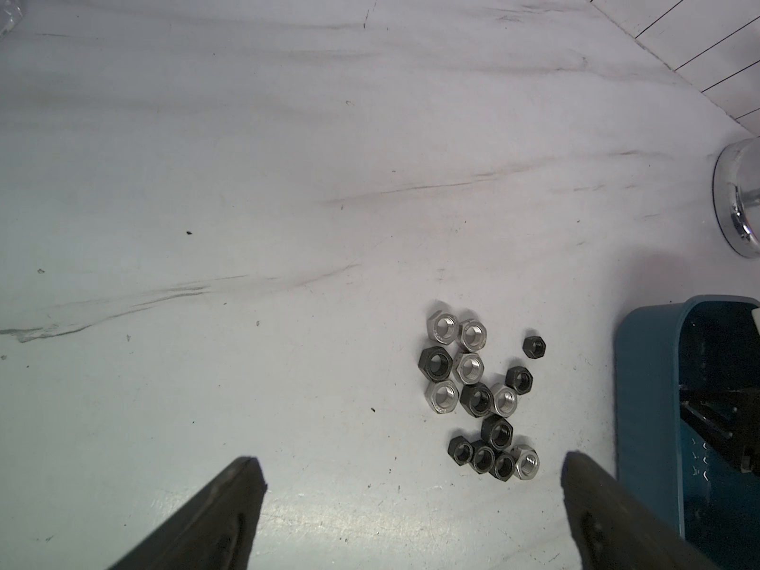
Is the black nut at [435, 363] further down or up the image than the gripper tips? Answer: up
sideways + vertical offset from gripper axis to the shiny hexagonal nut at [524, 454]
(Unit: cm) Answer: right by 10.9 cm, then down by 16.0 cm
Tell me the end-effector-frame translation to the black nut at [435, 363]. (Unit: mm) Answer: right by 30 mm, then down by 82 mm, then forward by 144 mm
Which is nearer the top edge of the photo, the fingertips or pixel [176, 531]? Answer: the fingertips
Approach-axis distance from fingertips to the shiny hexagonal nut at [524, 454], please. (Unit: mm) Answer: 124 mm
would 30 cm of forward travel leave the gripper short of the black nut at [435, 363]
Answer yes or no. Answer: no
